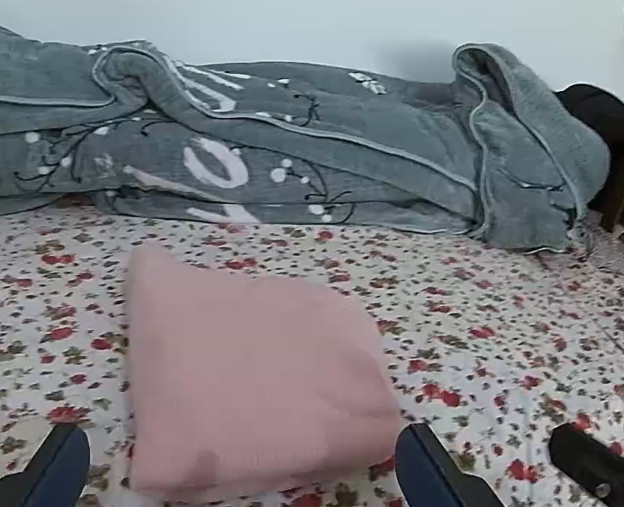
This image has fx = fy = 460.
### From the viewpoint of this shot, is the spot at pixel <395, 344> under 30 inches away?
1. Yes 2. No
1

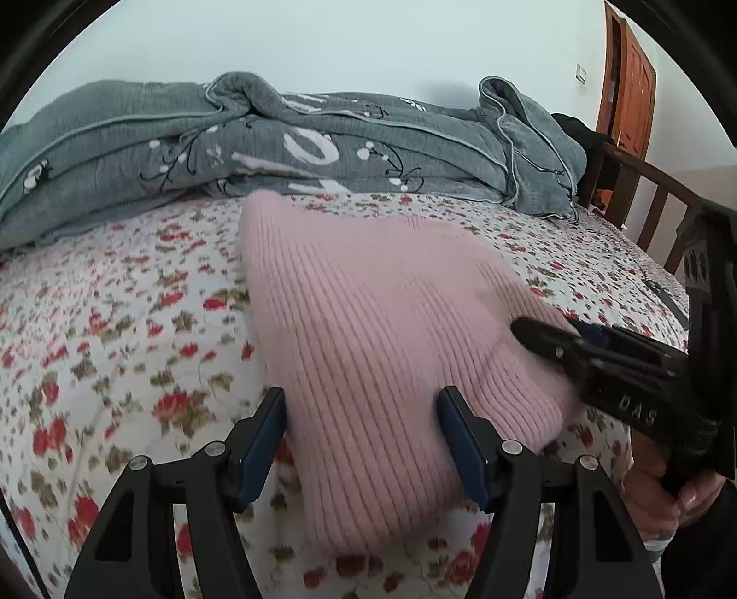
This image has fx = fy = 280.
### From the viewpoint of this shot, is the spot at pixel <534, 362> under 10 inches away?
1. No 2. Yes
2

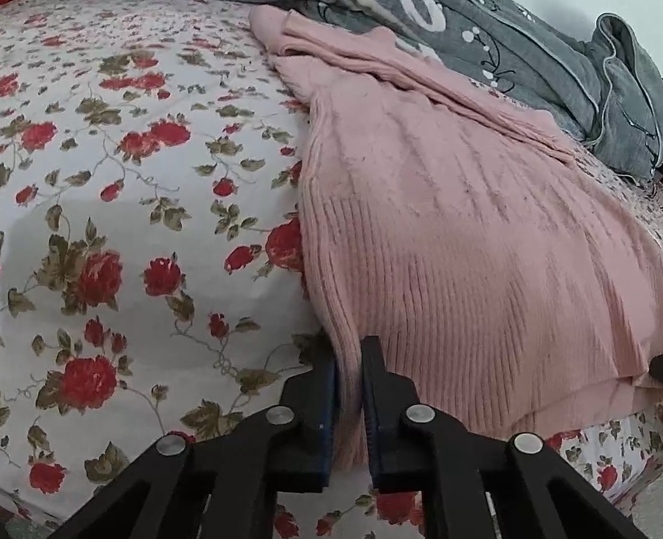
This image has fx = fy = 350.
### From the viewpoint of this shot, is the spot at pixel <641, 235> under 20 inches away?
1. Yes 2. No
1

